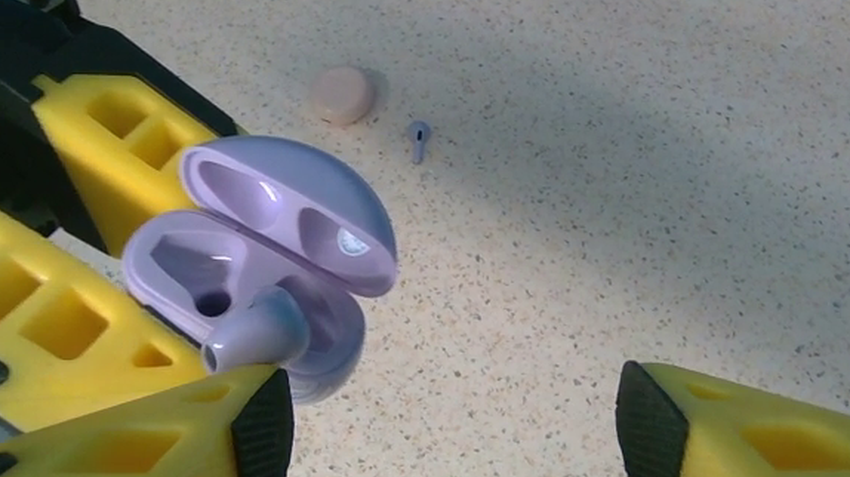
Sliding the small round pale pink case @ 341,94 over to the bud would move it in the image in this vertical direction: down.
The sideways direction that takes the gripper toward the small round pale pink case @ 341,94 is left.
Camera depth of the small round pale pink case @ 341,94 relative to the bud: farther.
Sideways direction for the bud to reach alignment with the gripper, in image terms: right.
